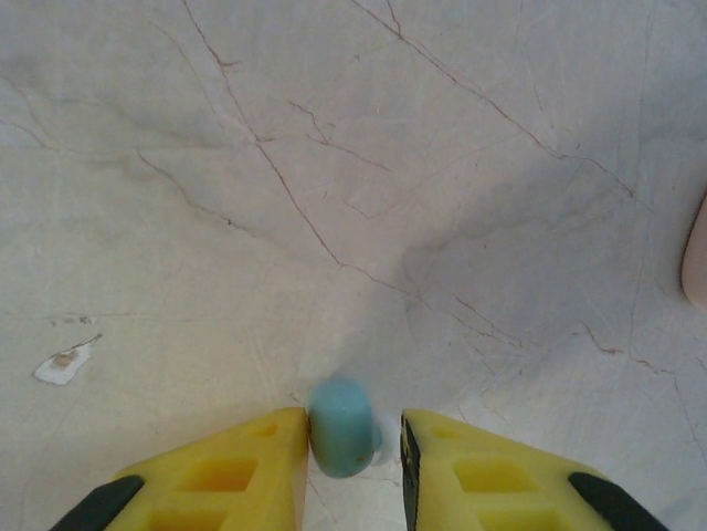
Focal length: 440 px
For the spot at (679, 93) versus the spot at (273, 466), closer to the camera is the spot at (273, 466).
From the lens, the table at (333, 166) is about 9 centimeters away.
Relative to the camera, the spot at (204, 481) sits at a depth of 7 centimeters.
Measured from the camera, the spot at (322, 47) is 9 centimeters away.
